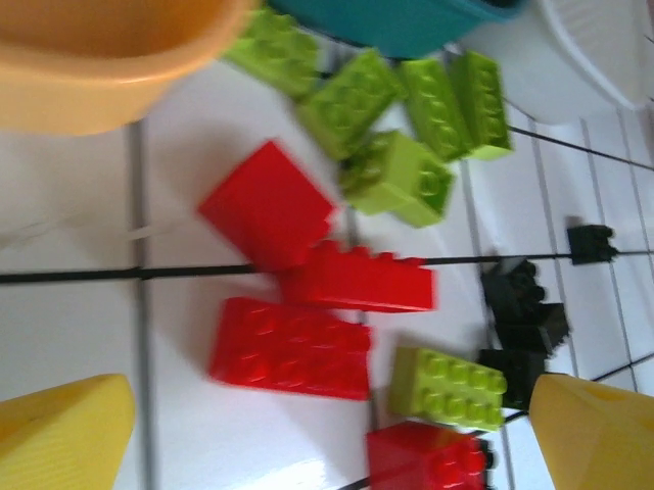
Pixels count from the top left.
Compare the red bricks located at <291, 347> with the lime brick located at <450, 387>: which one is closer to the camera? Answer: I'd say the red bricks.
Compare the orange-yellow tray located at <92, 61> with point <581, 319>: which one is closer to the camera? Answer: I'd say the orange-yellow tray located at <92, 61>.
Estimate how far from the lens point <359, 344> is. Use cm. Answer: Roughly 16.7 cm.
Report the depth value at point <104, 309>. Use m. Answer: The depth is 0.137 m.
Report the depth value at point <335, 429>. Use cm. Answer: Somewhere near 18.0 cm.
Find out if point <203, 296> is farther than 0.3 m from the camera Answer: no
